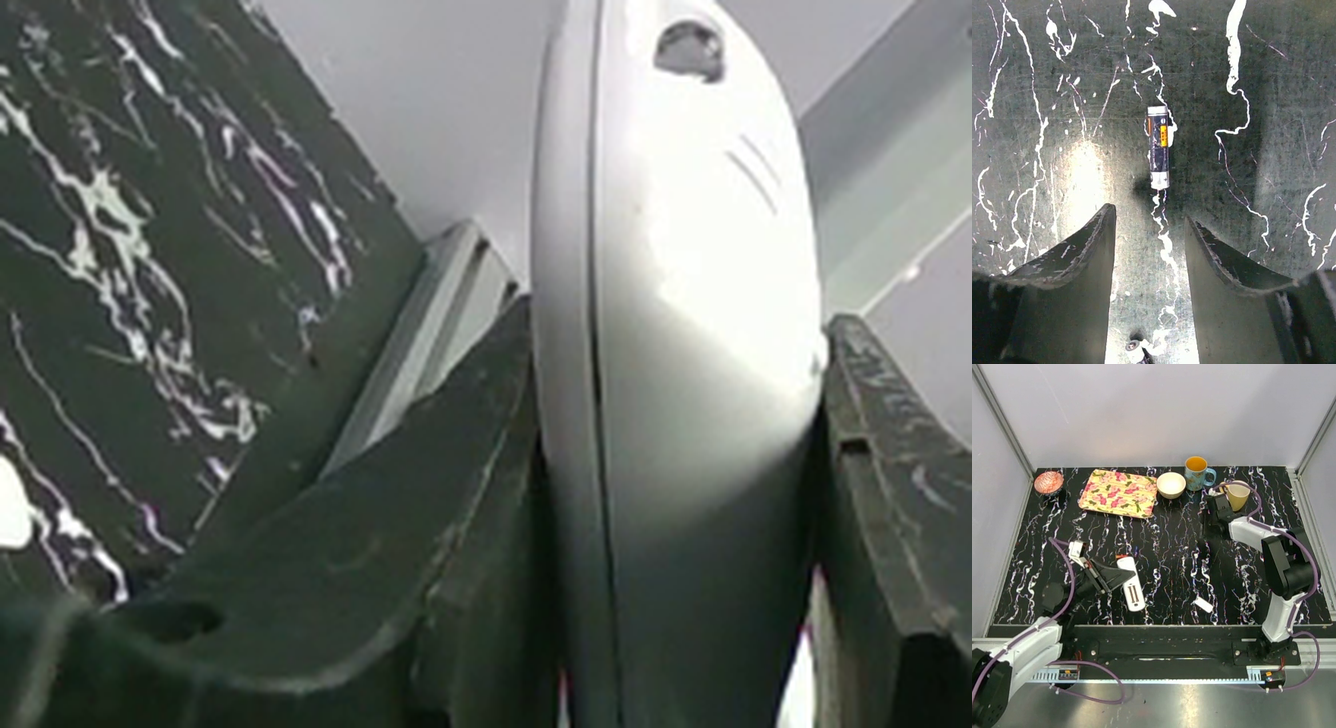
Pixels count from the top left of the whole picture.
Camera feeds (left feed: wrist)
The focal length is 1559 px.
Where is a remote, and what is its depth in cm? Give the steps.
Location: (670, 364)
Edge pixels: (559, 521), (801, 510)
Size in pixels = √((801 - 559)² + (521 - 510)²) = 242 px
Real size ≈ 1.7 cm
Depth = focal length · real size / size in pixels = 1559 · 1.7 / 242 = 11.0 cm
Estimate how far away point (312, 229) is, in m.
0.683
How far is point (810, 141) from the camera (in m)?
0.516
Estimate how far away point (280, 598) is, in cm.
7.6
